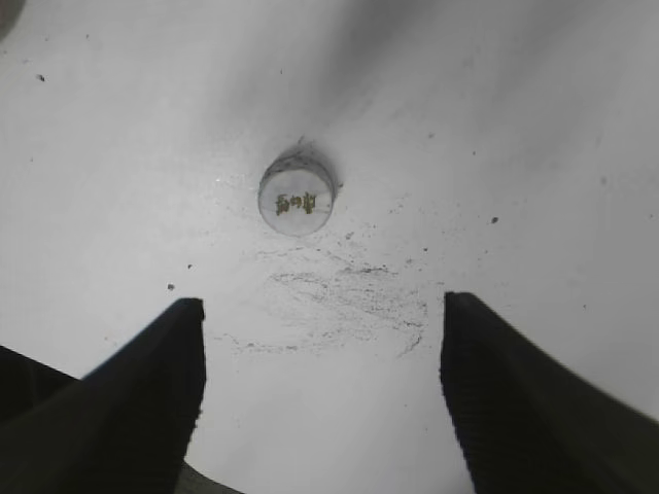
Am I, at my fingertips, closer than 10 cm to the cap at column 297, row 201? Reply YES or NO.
YES
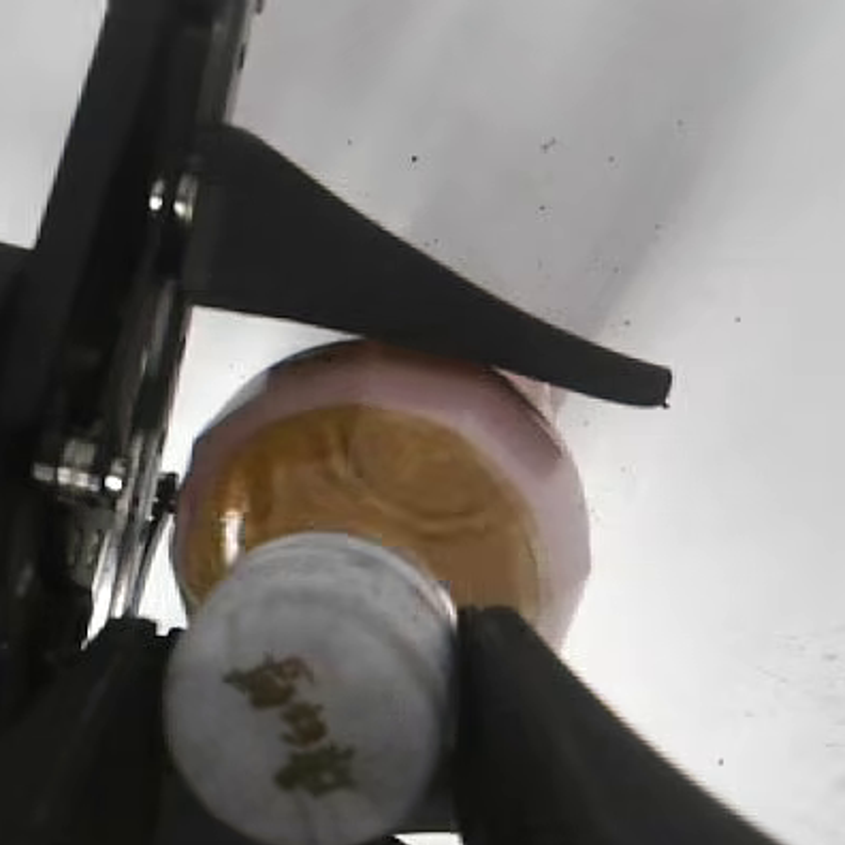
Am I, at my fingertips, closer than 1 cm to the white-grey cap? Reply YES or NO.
NO
